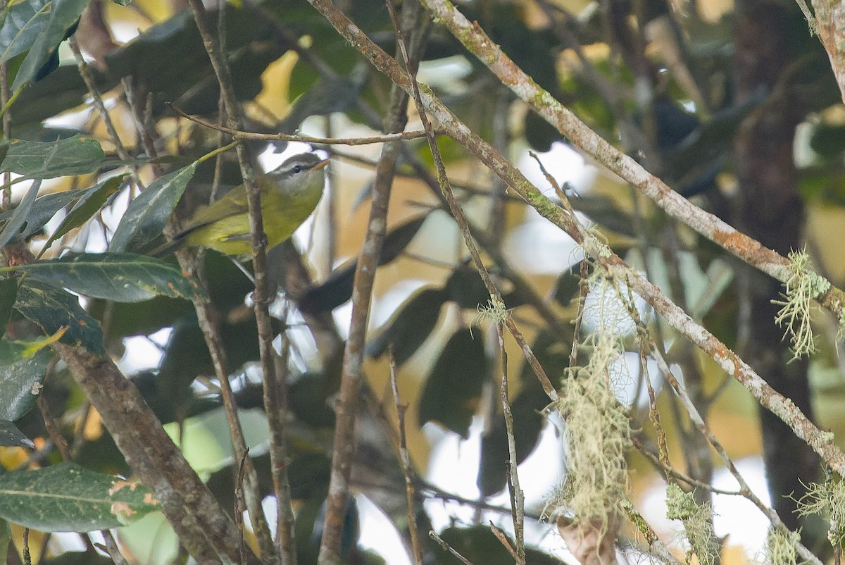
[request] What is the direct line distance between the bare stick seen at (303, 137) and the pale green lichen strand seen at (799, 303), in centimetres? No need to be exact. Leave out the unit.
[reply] 29
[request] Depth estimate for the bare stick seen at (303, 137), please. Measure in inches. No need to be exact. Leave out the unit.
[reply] 28
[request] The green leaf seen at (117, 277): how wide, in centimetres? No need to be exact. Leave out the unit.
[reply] 3
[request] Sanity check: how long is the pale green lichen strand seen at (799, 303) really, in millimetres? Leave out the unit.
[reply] 59
